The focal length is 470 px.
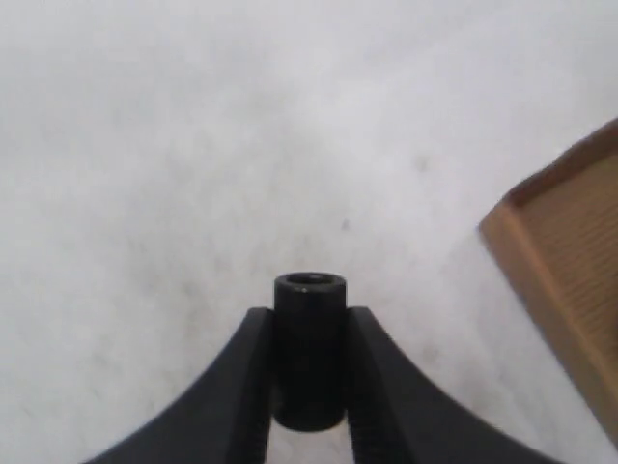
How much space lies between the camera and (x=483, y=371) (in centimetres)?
25.1

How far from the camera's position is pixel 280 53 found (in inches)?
11.33

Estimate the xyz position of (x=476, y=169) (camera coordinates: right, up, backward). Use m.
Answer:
(0.096, 0.023, -0.273)

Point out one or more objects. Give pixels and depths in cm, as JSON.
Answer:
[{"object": "black sleeve", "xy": [309, 359], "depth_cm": 10.6}]

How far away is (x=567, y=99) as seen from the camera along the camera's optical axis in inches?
10.95

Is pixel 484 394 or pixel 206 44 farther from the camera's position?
pixel 206 44

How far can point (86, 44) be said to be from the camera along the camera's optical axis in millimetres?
291

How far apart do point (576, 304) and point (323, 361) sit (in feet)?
0.67

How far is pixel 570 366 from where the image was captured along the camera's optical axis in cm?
24.0

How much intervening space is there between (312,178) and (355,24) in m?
0.10

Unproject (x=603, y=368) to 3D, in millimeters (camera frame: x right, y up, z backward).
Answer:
(131, -71, -213)

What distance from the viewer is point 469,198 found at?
27.0 centimetres

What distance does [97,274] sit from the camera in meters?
0.27

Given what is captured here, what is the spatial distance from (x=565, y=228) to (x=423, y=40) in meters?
0.14

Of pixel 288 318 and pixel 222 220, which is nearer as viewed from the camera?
pixel 288 318

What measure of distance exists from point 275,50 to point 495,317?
199mm

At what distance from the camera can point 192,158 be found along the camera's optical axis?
11.00 inches

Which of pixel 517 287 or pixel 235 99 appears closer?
pixel 517 287
